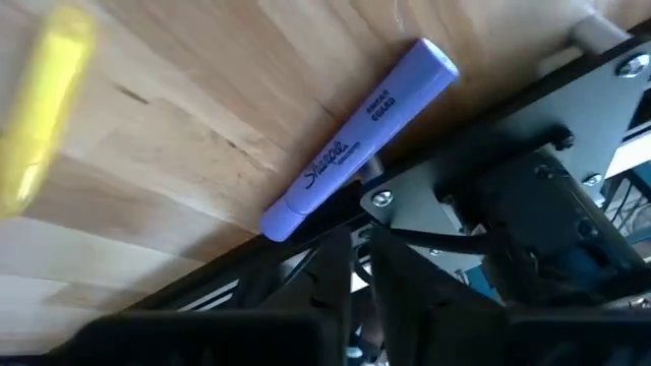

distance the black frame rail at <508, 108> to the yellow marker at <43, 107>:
0.16m.
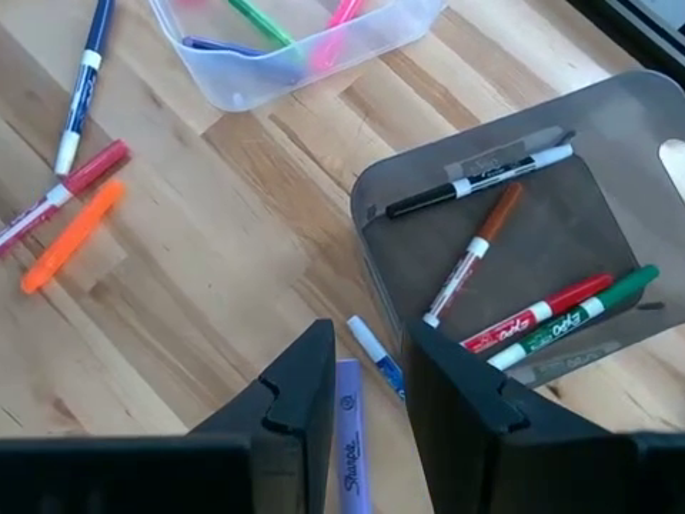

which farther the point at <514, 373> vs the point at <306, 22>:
The point at <306, 22>.
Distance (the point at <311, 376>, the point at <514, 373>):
0.25m.
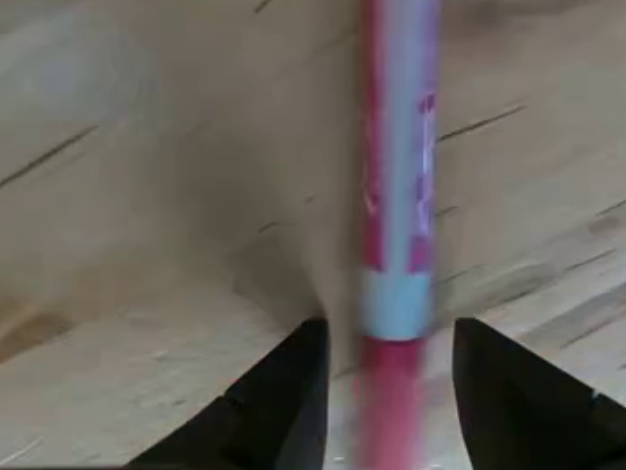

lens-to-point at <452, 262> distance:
0.11m.
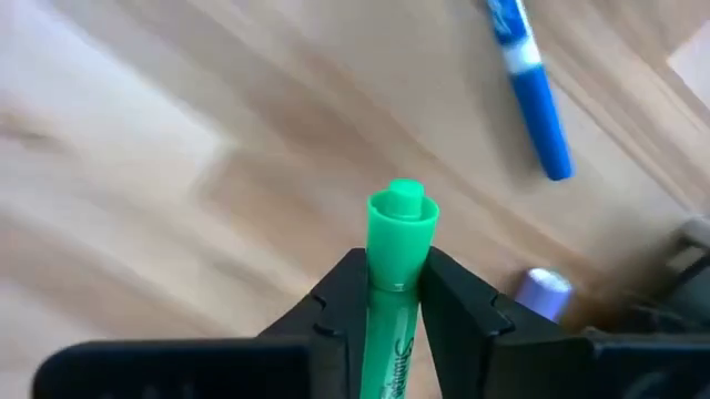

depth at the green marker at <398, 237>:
0.09m.
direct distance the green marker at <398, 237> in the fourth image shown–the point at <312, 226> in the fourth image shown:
0.08m.
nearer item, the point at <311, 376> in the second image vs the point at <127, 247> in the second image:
The point at <311, 376> in the second image.
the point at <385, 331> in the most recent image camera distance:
0.09m.
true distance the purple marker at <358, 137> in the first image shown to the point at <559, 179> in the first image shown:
0.08m.
